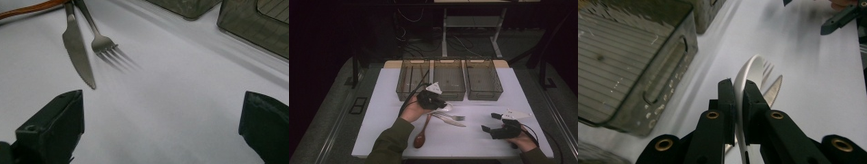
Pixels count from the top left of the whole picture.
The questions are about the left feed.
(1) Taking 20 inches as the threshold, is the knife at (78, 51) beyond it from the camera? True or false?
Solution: false
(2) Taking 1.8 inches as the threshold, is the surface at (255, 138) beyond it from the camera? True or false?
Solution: true
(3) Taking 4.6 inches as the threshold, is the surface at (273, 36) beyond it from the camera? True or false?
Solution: true
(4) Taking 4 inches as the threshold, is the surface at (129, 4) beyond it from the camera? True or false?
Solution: true
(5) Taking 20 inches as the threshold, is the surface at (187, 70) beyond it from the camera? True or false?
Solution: false
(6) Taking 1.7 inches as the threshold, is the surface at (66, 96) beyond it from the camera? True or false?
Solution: true
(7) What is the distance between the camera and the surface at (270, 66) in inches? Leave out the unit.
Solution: 7
